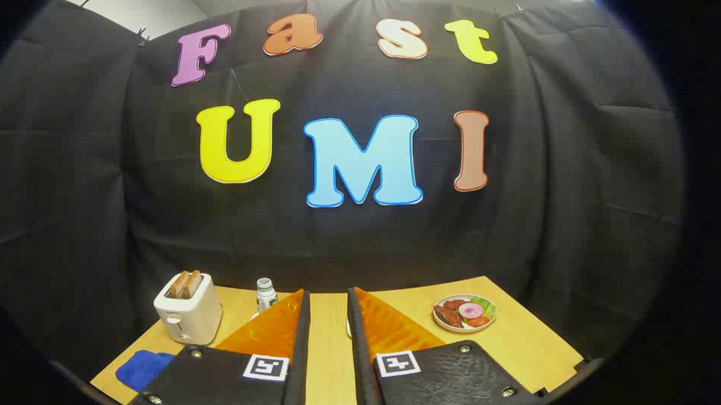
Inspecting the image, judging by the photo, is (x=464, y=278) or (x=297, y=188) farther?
(x=464, y=278)

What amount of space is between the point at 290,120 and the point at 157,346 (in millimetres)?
916

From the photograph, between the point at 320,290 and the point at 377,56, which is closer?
the point at 377,56

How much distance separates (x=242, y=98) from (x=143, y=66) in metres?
0.65

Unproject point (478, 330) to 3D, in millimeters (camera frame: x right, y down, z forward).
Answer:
(351, 415, 554)

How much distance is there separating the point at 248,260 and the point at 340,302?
0.37 metres

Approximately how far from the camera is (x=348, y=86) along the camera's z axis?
0.74 m

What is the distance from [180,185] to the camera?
2.427ft

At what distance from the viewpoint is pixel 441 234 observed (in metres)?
0.85

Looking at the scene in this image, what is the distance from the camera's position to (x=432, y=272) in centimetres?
87.8

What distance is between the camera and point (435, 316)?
0.62 metres

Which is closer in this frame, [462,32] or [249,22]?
[249,22]

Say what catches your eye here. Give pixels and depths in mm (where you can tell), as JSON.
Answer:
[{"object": "toaster", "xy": [187, 307], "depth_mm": 426}, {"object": "wooden table", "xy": [517, 348]}, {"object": "small bottle", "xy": [267, 293], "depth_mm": 576}]

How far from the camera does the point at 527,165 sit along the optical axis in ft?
2.66

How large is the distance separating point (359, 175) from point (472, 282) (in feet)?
2.09

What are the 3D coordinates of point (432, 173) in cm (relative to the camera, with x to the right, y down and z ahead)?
(24.9, -11.1, 81.4)

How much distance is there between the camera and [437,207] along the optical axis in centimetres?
83.6

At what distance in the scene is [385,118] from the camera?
769 mm
